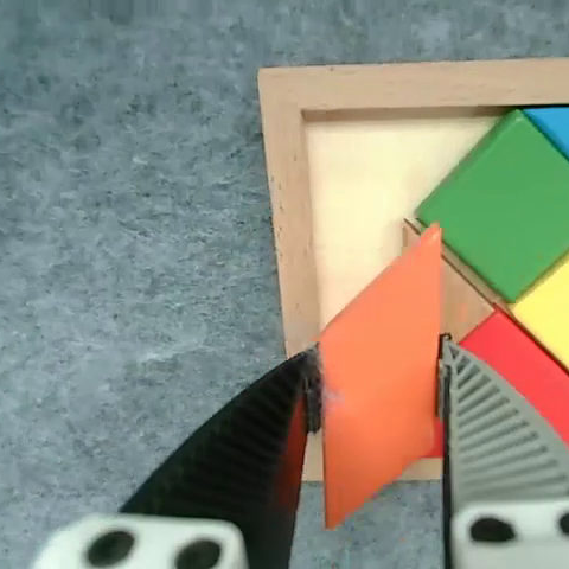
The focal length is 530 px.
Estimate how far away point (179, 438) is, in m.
0.173
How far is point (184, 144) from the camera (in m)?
0.139
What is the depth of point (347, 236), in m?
0.145
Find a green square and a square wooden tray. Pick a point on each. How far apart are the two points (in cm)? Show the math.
Green square: pixel (512, 208), depth ≈ 13.4 cm
Square wooden tray: pixel (362, 139), depth ≈ 13.6 cm
Difference in the image plane ≈ 4.2 cm
Depth difference = 13.6 − 13.4 = 0.2 cm
Straight-line distance = √(difference in the image plane² + depth difference²) = √(4.2² + 0.2²) = 4.2 cm
